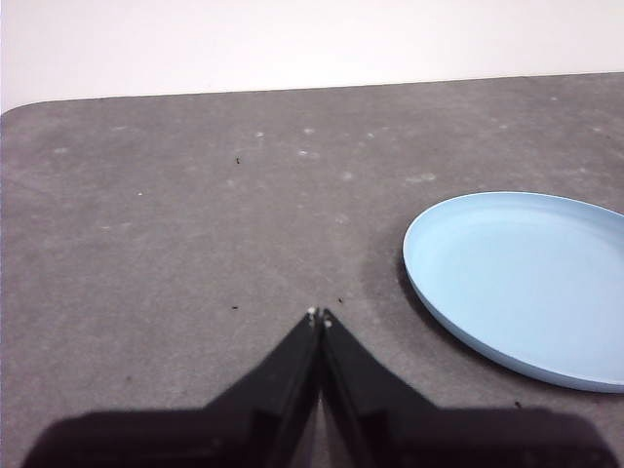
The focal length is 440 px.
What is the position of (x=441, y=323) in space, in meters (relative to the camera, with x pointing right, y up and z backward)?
(0.074, -0.054, -0.270)

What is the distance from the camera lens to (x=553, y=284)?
0.313 metres

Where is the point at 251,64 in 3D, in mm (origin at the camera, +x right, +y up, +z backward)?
(-108, 269, -702)

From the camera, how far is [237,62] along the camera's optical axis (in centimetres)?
69.7

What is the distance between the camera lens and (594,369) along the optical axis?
0.825 feet

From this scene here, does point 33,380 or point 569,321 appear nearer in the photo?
point 33,380

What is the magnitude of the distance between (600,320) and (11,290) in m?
0.398

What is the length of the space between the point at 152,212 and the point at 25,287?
12.0 cm

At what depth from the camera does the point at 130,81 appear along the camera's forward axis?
688 mm

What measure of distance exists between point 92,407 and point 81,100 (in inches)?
23.10

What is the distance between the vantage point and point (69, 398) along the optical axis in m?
0.241

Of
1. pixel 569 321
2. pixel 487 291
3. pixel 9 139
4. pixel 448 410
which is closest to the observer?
pixel 448 410

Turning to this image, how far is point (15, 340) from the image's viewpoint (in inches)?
10.83

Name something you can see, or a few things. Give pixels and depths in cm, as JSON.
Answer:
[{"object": "plate", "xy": [522, 281], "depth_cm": 31.6}]

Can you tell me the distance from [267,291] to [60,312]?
13.7 centimetres

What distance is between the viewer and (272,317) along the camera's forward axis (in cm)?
29.2

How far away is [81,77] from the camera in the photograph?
0.674 m

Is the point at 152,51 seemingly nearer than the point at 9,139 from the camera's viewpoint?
No
